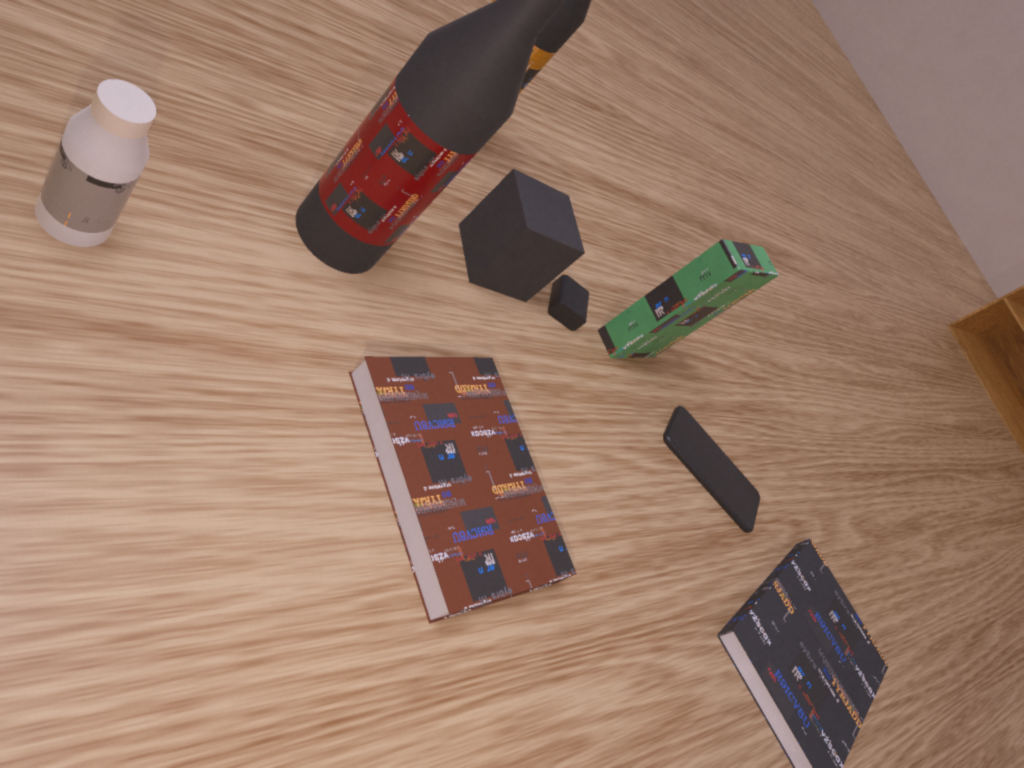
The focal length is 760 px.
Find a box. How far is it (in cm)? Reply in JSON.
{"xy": [520, 237], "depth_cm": 67.2}
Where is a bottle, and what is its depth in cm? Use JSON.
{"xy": [96, 165], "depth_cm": 42.4}
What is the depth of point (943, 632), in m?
1.028
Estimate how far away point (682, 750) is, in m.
0.604
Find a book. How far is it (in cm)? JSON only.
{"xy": [806, 659], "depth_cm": 74.6}
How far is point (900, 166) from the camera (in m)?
2.628
